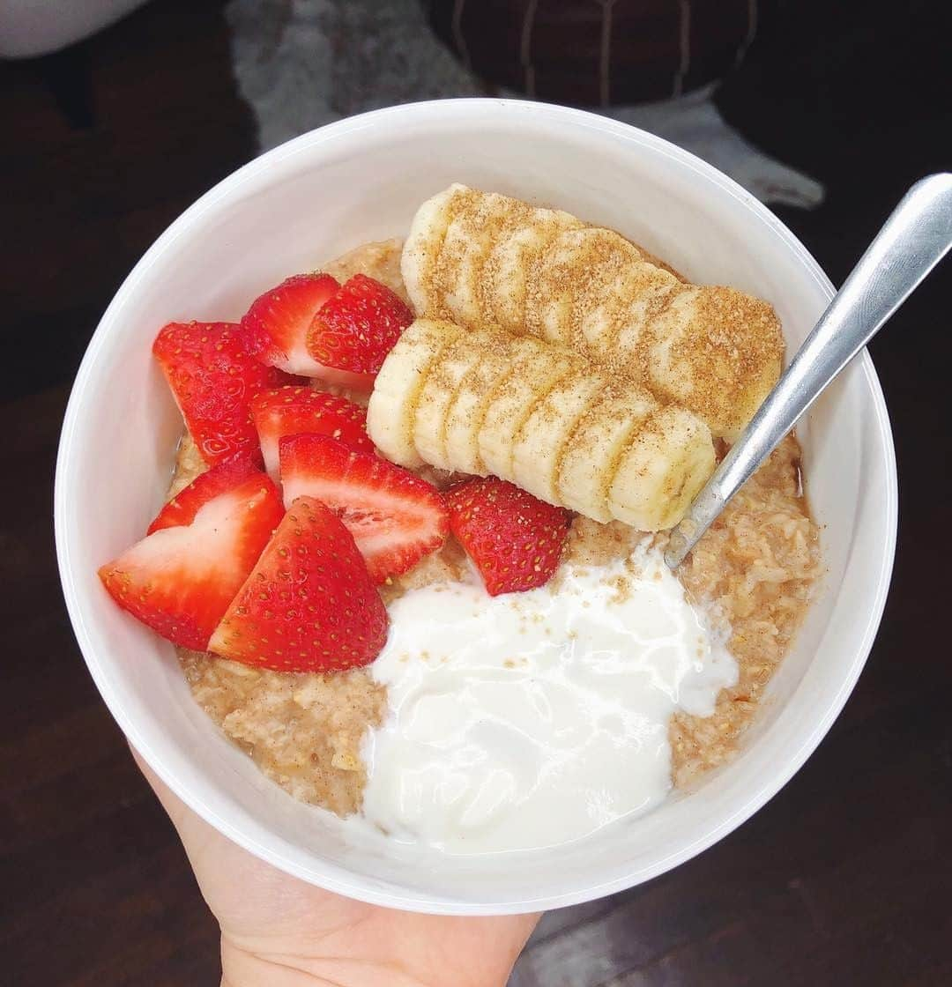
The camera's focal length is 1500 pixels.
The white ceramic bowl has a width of 16.7 centimetres.
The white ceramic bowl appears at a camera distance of 33.1 centimetres.
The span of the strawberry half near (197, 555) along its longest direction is 3.8 centimetres.
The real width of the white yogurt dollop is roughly 7.6 centimetres.
